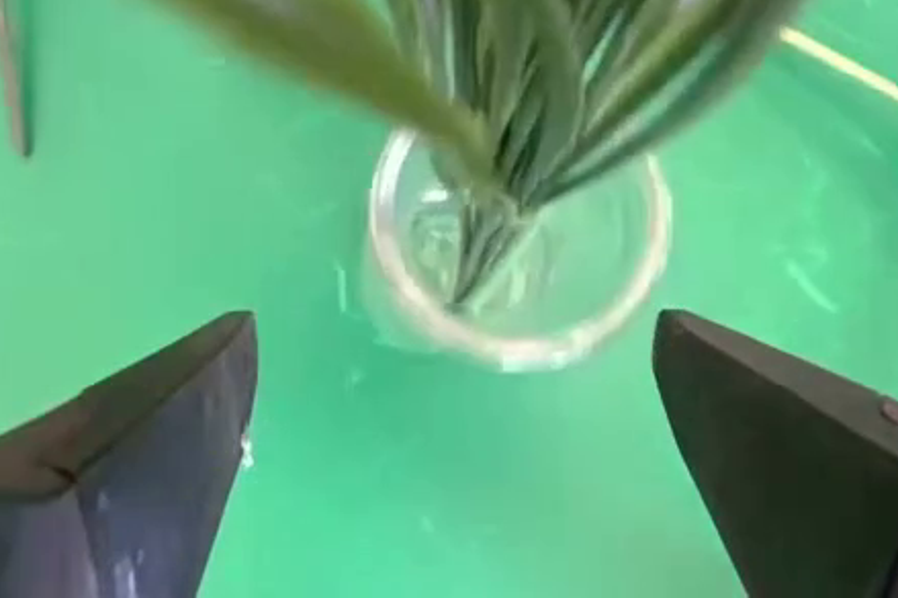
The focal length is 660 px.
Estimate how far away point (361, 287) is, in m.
0.244
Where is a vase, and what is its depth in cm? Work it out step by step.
Position in the image: (565, 289)
Edges: (368, 242), (661, 272)
Size in the image = √((661 - 368)² + (272 - 242)²) = 295 px
Real size ≈ 11.1 cm
Distance from the camera = focal length × real size / size in the image = 660 × 11.1 / 295 = 24.8 cm
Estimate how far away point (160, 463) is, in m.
0.070
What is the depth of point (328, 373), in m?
0.239
